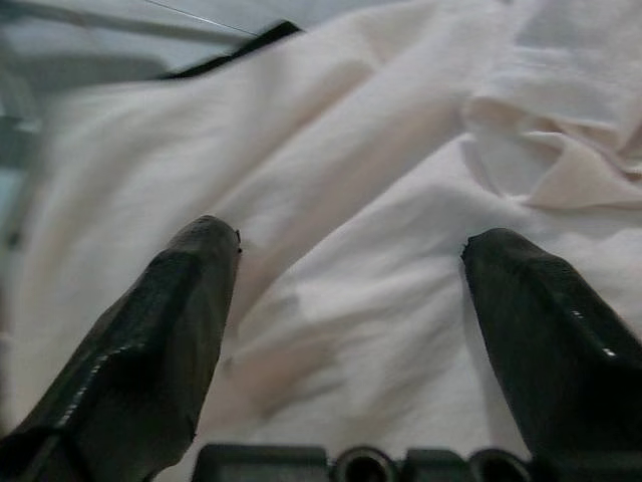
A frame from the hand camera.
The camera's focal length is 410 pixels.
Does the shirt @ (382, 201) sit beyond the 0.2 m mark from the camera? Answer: No
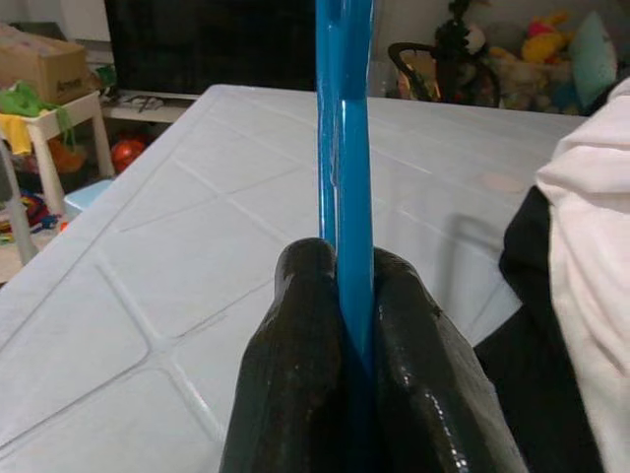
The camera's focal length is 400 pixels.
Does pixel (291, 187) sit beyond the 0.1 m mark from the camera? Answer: Yes
